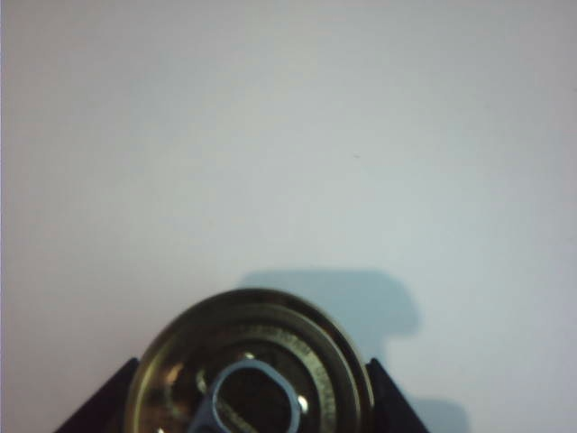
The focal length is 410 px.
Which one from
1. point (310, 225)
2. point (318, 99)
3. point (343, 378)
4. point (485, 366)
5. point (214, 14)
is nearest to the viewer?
point (343, 378)

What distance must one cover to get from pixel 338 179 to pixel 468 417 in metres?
0.122

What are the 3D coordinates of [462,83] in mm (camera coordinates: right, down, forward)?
(98, -77, 240)

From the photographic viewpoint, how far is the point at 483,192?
20.6cm

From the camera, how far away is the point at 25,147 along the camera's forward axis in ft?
0.836

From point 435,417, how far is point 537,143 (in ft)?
0.482

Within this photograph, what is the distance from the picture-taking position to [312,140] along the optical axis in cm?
23.3

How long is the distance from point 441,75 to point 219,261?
0.168 meters

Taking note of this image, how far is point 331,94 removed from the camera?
247 millimetres

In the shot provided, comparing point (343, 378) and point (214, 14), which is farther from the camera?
point (214, 14)

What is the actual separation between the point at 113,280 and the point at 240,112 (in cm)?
11.9

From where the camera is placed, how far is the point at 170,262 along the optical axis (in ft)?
0.682

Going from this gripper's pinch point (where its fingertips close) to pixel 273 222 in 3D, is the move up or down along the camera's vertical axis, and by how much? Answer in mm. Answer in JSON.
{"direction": "up", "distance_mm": 33}

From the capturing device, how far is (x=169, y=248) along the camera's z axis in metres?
0.212

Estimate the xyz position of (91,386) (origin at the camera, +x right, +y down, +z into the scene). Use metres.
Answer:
(-0.091, 0.077, 0.185)

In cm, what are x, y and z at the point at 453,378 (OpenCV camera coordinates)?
(6.6, 6.7, 17.0)

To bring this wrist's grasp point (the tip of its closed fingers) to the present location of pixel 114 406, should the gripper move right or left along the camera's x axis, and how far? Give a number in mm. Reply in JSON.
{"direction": "left", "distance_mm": 27}

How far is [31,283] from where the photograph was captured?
21.1cm

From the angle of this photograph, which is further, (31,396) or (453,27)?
(453,27)

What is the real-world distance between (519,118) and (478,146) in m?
0.030

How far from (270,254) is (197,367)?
11.0 cm

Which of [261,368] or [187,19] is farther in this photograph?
[187,19]

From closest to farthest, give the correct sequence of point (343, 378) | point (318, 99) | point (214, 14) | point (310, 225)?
point (343, 378), point (310, 225), point (318, 99), point (214, 14)

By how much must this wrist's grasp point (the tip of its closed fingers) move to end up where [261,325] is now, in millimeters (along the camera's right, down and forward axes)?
(1, -11, 1)

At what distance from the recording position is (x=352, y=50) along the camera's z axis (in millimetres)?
261

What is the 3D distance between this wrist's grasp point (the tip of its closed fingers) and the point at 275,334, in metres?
0.010

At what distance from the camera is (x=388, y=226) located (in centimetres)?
20.4
